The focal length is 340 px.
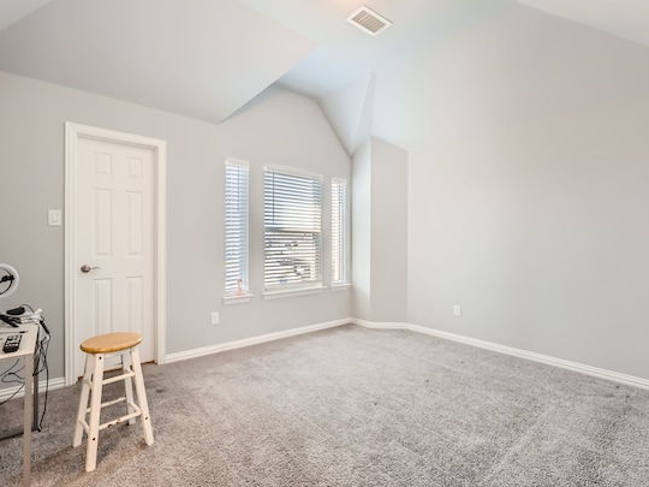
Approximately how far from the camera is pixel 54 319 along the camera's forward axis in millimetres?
2536

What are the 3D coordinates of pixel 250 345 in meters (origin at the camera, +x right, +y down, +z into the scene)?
(-0.82, 1.12, 3.69)

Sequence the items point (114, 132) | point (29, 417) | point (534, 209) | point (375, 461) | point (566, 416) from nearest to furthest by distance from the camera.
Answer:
point (29, 417) → point (375, 461) → point (566, 416) → point (114, 132) → point (534, 209)

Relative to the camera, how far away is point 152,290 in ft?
10.2

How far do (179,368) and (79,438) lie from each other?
3.80 ft

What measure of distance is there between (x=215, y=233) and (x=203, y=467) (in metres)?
2.18

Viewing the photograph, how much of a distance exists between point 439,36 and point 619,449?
3213 mm

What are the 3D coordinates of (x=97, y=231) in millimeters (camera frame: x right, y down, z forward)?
(-1938, -104, 2788)

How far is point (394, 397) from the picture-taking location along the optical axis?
8.40 feet

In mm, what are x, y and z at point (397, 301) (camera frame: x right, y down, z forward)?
(953, 761, 4528)

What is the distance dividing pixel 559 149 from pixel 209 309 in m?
3.73

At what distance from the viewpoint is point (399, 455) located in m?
1.87

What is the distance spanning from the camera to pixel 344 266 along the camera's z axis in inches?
188

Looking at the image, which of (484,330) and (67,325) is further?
(484,330)

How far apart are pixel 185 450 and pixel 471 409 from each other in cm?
187

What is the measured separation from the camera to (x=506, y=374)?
3.06 meters

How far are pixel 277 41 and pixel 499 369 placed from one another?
11.4 ft

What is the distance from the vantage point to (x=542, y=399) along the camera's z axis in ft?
8.50

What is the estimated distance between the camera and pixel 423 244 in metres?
4.34

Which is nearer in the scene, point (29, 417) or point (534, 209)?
point (29, 417)

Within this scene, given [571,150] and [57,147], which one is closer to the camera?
[57,147]

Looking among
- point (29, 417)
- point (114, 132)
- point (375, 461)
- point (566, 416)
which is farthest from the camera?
point (114, 132)

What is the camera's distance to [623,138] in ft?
9.61
